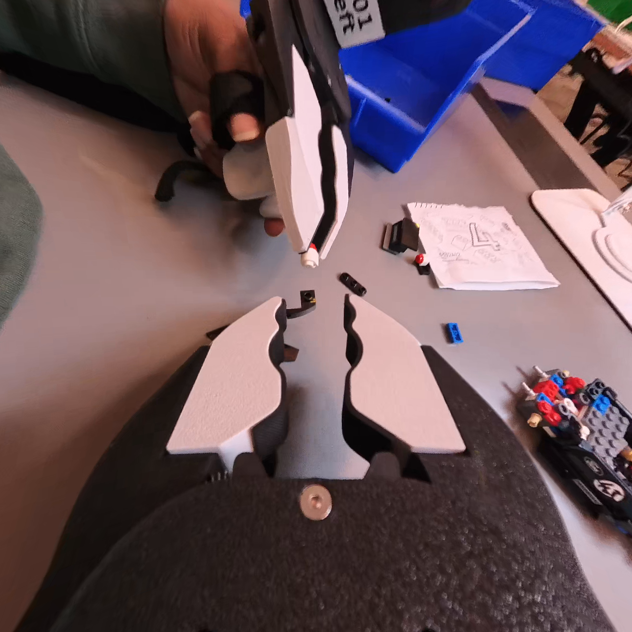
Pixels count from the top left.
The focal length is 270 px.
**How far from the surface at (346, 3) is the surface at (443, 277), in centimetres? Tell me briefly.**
distance from the surface at (443, 277) to the surface at (346, 3) is roughly 18.7 centimetres

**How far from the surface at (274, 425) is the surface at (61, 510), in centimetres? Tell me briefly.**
distance from the surface at (61, 510) to the surface at (274, 425) is roughly 11.7 centimetres

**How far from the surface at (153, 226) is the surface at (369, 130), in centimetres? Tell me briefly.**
distance from the surface at (369, 130) to the surface at (153, 226) is roughly 21.2 centimetres

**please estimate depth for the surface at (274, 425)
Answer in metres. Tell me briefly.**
From the viewpoint of this photo, the surface at (274, 425) is 0.070 metres away.

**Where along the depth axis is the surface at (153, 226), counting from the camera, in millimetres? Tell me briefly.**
The surface at (153, 226) lies at roughly 182 millimetres from the camera.

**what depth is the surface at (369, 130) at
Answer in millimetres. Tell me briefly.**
The depth of the surface at (369, 130) is 253 millimetres.

